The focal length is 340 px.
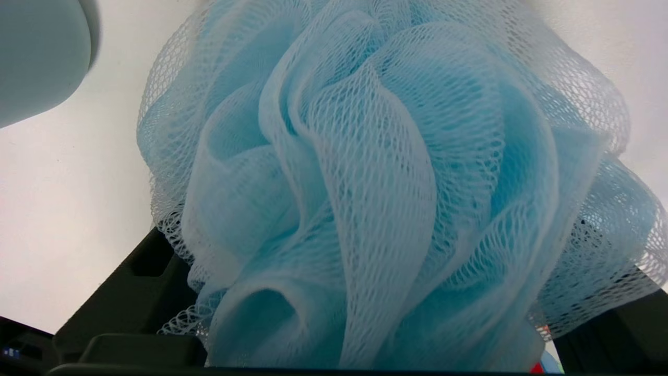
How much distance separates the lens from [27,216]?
0.182m

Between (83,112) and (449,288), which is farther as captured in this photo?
(83,112)

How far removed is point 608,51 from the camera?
0.127 meters

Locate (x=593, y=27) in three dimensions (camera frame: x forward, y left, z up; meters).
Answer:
(0.124, -0.095, 0.061)

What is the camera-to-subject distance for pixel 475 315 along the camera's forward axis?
0.067 metres

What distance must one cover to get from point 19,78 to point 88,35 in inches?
1.37

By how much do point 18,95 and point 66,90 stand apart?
34 mm

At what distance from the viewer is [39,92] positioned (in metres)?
0.118

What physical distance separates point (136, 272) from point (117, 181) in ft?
0.360

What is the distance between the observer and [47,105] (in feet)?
0.435

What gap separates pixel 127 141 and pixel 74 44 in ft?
0.157

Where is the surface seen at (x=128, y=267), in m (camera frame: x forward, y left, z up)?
(0.082, 0.050, -0.018)

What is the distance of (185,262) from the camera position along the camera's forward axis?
3.33 inches

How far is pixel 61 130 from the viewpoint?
15.8 cm

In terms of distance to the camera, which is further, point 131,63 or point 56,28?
point 131,63

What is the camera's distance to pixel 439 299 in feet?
0.227

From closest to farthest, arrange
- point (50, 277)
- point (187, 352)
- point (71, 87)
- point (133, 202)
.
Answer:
point (187, 352) → point (71, 87) → point (133, 202) → point (50, 277)

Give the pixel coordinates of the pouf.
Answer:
(366, 183)
